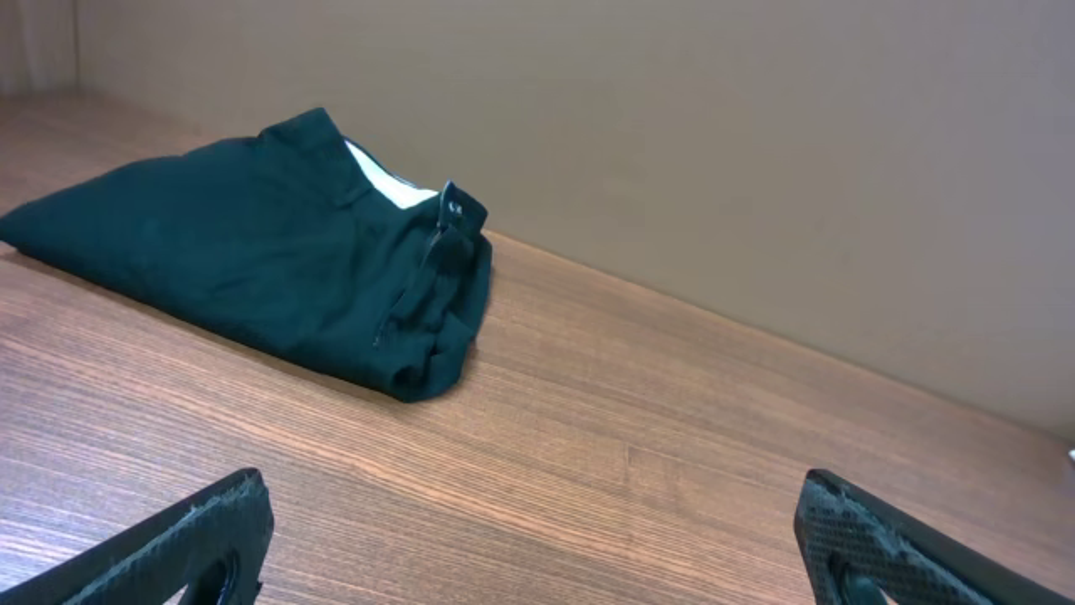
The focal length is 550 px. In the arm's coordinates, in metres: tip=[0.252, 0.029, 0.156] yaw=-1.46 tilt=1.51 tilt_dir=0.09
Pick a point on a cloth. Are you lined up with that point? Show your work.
Cloth: pixel (247, 234)
Spot straight below the gripper: below the image
Error right in the image: about -0.169 m
Error up in the image: about 0.284 m
Image right, in the arm's axes = (cos(yaw), sin(yaw)) = (cos(-1.46), sin(-1.46)) = (0.111, -0.994)
Image up, in the arm's axes = (-sin(yaw), cos(yaw)) = (0.994, 0.111)
Move = error right * image right + error up * image up = -0.169 * (0.111, -0.994) + 0.284 * (0.994, 0.111) = (0.264, 0.200) m
Target = tip + move = (0.252, 0.029) + (0.264, 0.200) = (0.516, 0.229) m
Distance to move = sqrt(0.264^2 + 0.200^2) = 0.331 m
Lined up (within 0.02 m)? 0.331 >= 0.02, so no
